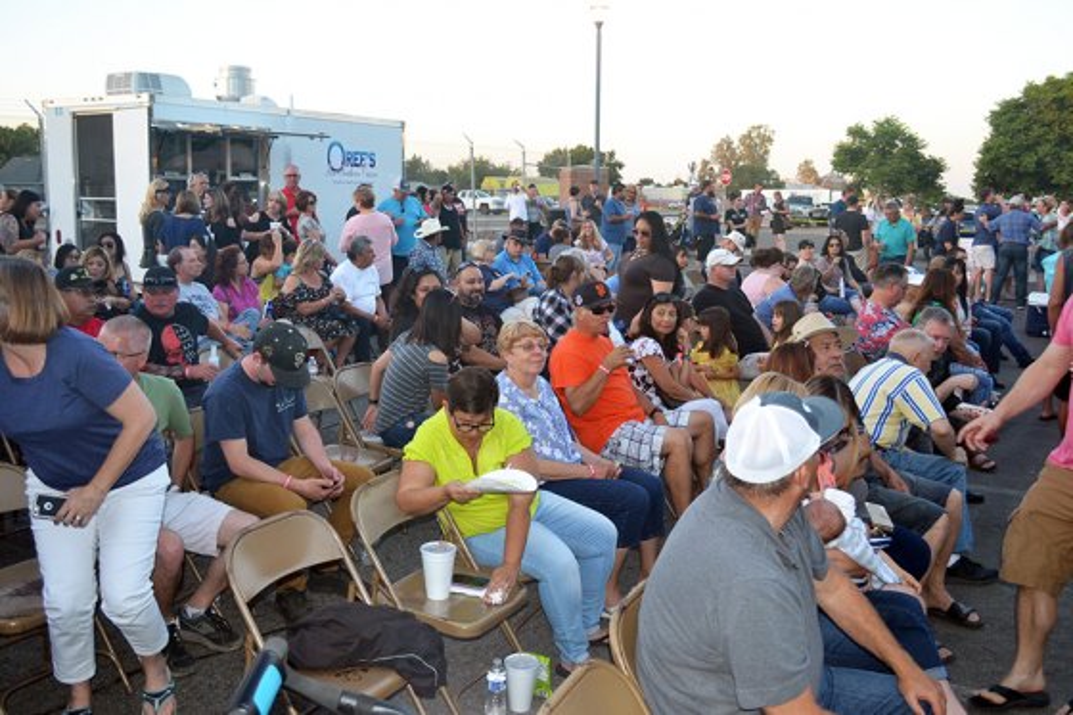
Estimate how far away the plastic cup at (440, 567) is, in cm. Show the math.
Endpoints: (438, 540), (438, 601)
Actual size ≈ 22.8 cm
Size in the image = 601 - 540 = 61 px
Focal length ≈ 960 px
Distance from the camera = focal length · actual size / size in the image = 960 · 22.8 / 61 = 358.8 cm
